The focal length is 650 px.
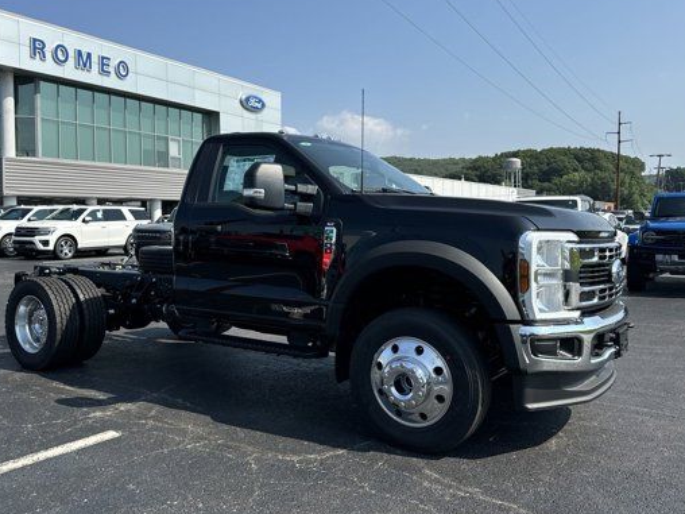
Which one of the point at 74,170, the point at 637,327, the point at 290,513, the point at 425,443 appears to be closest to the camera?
the point at 290,513

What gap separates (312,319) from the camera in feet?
14.6

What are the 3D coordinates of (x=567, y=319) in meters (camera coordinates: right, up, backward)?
(1.31, -0.36, -3.87)

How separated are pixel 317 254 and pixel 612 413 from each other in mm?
2480

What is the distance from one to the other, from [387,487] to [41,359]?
12.3 ft

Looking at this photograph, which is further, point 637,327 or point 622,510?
point 637,327

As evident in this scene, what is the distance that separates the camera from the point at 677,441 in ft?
14.0

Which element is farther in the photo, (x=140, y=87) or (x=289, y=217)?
(x=140, y=87)

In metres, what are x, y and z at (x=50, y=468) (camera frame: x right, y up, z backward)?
(-1.67, -1.21, -3.68)

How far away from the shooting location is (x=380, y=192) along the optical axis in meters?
4.61

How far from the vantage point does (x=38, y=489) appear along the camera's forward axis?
3426mm

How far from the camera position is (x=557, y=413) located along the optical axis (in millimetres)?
4819

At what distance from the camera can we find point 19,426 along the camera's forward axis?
4.36m

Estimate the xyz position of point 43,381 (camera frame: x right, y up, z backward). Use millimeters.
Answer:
(-2601, -1080, -5582)

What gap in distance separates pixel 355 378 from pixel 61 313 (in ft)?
9.97

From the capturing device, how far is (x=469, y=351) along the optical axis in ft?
12.7

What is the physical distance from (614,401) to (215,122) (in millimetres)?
36840

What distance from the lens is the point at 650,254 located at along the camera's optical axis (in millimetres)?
11729

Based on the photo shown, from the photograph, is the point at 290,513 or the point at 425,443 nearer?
the point at 290,513

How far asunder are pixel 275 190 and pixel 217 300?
3.68ft

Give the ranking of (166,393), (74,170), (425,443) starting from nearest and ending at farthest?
(425,443) < (166,393) < (74,170)

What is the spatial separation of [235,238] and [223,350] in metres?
2.53

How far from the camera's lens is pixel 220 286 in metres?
4.91
